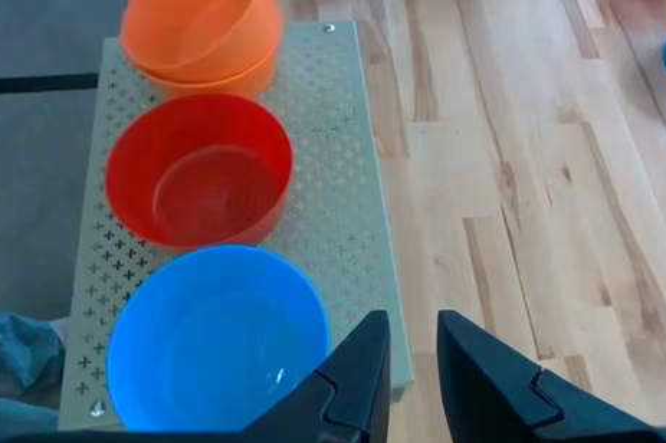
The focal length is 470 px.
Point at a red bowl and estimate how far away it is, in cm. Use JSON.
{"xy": [200, 157], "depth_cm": 34.7}
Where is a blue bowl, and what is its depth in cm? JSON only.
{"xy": [219, 343], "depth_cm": 28.9}
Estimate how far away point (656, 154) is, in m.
0.536
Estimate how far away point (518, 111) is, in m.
0.554
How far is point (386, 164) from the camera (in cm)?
51.9
